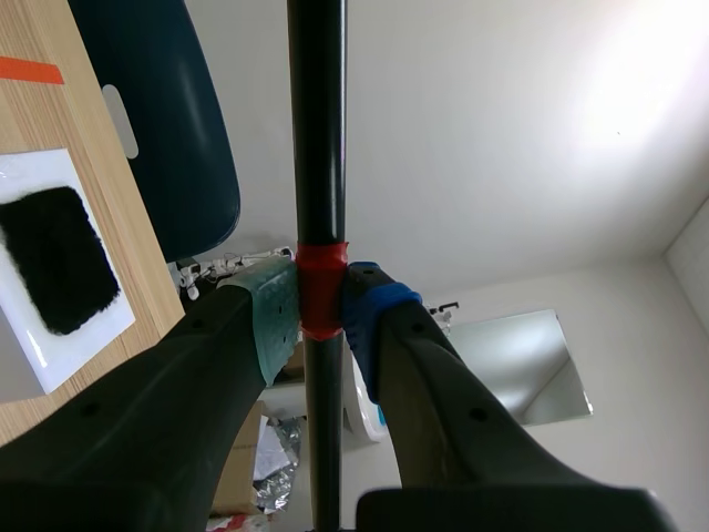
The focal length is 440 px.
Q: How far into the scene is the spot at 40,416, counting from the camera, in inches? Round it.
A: 14 in
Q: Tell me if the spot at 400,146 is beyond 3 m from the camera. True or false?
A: False
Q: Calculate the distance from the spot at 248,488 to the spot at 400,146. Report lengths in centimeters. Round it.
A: 153 cm
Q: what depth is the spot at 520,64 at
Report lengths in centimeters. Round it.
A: 136 cm
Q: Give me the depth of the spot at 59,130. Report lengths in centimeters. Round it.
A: 44 cm
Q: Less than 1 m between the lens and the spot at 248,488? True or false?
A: False
